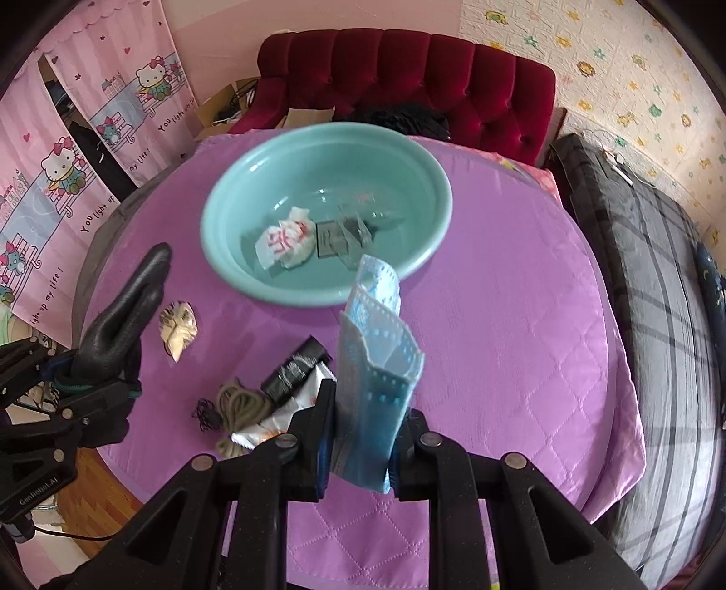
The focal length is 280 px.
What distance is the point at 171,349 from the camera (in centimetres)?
26.5

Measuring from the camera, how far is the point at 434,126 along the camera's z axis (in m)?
0.79

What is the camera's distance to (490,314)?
290 mm

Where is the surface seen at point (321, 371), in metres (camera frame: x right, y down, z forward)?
(-0.031, 0.047, 0.228)

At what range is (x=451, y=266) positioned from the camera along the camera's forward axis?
0.32m

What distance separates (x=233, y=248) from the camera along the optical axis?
0.28 metres

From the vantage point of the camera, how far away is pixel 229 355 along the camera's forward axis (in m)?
0.30

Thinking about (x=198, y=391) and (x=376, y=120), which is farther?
(x=376, y=120)

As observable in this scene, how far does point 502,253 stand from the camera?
1.049 ft

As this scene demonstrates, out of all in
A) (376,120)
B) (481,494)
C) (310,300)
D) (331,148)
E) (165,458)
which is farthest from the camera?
(376,120)

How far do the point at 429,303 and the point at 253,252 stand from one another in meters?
0.22

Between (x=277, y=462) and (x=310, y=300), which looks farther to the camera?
(x=310, y=300)

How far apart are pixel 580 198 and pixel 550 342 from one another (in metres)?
0.92

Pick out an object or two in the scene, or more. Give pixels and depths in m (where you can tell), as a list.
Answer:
- glove (123, 313): 0.119 m
- plaid bed (658, 272)
- black roll (295, 370): 0.264 m
- purple table (499, 318): 0.287 m
- olive rope coil (238, 406)
- blue face mask (377, 363): 0.068 m

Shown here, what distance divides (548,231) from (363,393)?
1.324 ft

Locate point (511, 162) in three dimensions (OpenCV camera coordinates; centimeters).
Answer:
(30.5, -30.5, 43.6)

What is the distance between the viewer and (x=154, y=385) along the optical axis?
0.923 feet

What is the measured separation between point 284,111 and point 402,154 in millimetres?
974
